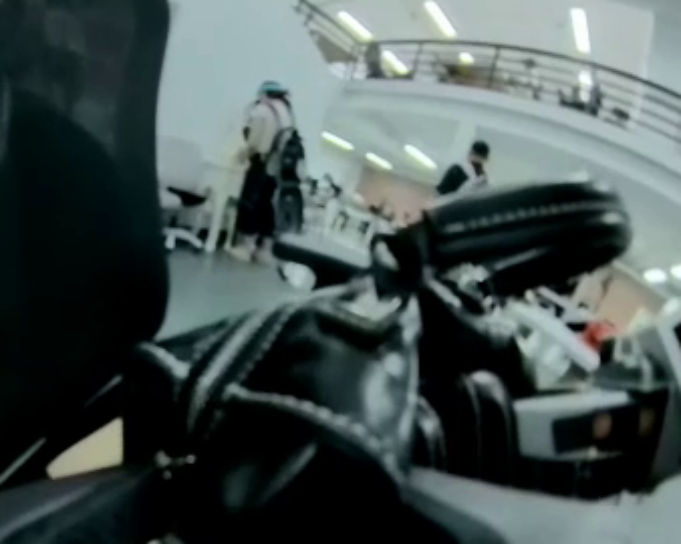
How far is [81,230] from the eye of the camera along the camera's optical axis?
0.693 feet

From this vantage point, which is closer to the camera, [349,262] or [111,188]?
[111,188]

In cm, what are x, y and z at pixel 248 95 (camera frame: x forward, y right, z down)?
(248.1, -73.0, -160.7)

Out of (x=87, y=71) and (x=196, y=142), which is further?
(x=196, y=142)

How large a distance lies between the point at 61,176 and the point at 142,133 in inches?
5.07

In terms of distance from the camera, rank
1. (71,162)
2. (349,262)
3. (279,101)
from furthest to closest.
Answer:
(279,101), (349,262), (71,162)

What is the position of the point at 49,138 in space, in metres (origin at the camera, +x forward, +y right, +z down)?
(0.166, -0.224, -0.122)

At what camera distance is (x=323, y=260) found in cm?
38.6

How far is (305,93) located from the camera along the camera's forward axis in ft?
9.933

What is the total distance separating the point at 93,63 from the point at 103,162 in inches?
3.97

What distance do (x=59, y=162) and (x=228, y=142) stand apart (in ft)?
8.620

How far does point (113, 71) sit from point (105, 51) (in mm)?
23

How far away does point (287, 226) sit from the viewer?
245.1 centimetres

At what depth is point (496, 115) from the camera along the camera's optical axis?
146.64 inches

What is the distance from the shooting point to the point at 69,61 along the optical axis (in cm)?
17.3

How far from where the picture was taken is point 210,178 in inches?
93.58

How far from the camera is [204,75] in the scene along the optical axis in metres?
2.061

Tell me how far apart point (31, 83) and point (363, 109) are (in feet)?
18.370

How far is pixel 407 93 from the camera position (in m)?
4.439

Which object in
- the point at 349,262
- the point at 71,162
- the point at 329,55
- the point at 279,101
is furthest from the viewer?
the point at 329,55

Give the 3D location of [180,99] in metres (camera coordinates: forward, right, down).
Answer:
(1.969, -1.127, -1.371)

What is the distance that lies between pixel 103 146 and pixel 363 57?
6.393 metres
